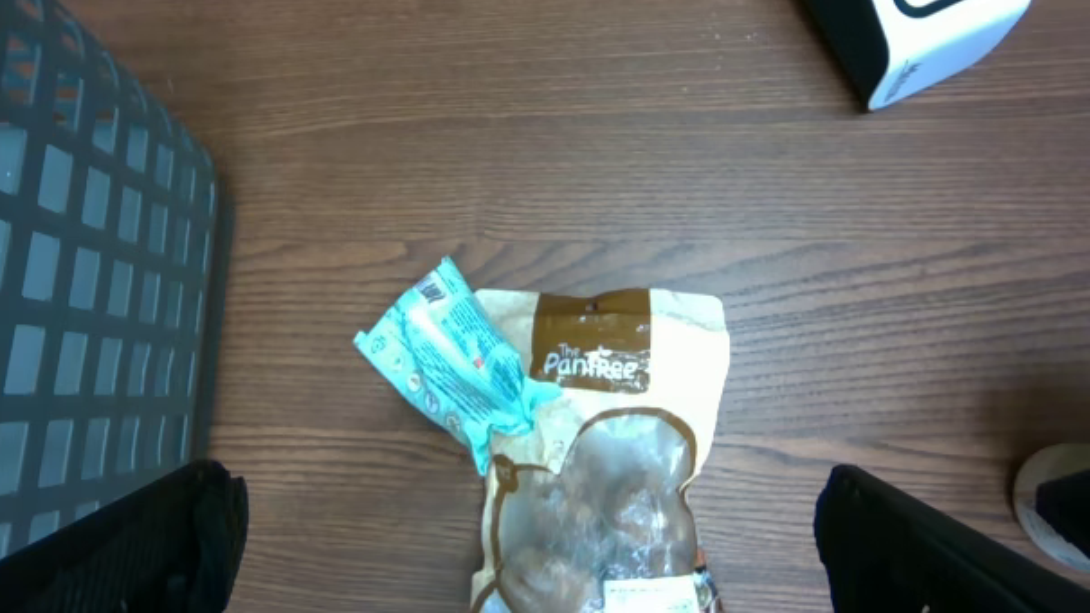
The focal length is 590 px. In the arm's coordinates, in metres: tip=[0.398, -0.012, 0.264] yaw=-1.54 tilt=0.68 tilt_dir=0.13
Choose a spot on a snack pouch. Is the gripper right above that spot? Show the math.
Snack pouch: pixel (588, 520)
Going straight down, the gripper lands at: (545, 442)
Gap right in the picture ~ 0.023 m
Gap up in the picture ~ -0.041 m
Picture right, in the arm's axes = (cos(yaw), sin(yaw)) = (cos(-1.54), sin(-1.54)) = (0.031, -1.000)
Picture up, in the arm's axes = (-sin(yaw), cos(yaw)) = (1.000, 0.031)
Move = gap right * picture right + gap up * picture up = 0.023 * (0.031, -1.000) + (-0.041) * (1.000, 0.031) = (-0.040, -0.024) m
Target = tip + move = (0.398, -0.012) + (-0.040, -0.024) = (0.358, -0.036) m
Length of the move = sqrt((-0.040)**2 + (-0.024)**2) = 0.047 m
Lined up (within 0.02 m)? 0.047 >= 0.02, so no
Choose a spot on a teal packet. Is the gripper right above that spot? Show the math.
Teal packet: pixel (435, 348)
Going straight down, the gripper lands at: (545, 442)
Gap right in the picture ~ -0.063 m
Gap up in the picture ~ 0.051 m
Picture right, in the arm's axes = (cos(yaw), sin(yaw)) = (cos(-1.54), sin(-1.54)) = (0.031, -1.000)
Picture up, in the arm's axes = (-sin(yaw), cos(yaw)) = (1.000, 0.031)
Move = gap right * picture right + gap up * picture up = -0.063 * (0.031, -1.000) + 0.051 * (1.000, 0.031) = (0.049, 0.065) m
Target = tip + move = (0.398, -0.012) + (0.049, 0.065) = (0.447, 0.053) m
Length of the move = sqrt(0.049**2 + 0.065**2) = 0.081 m
Lined up (within 0.02 m)? 0.081 >= 0.02, so no
